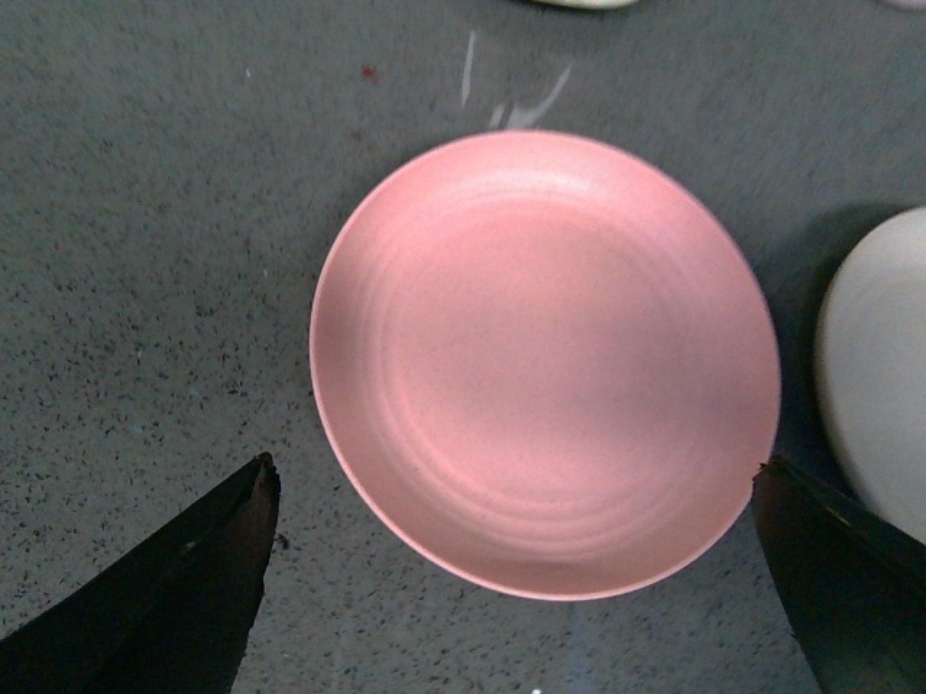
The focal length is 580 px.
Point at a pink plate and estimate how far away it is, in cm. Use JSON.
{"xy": [544, 354], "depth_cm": 28.8}
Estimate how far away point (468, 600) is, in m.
0.248
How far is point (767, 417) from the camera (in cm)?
27.3
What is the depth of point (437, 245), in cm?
29.8
